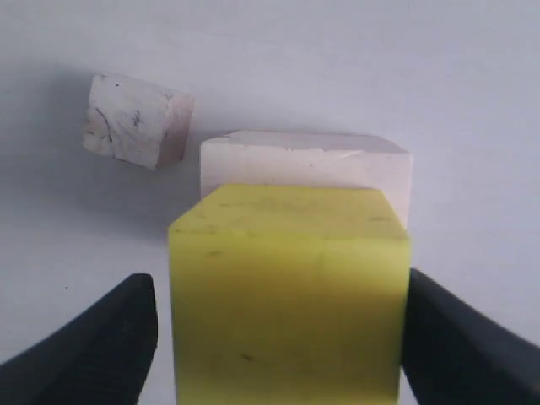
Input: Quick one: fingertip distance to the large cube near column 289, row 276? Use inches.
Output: 1.0 inches.
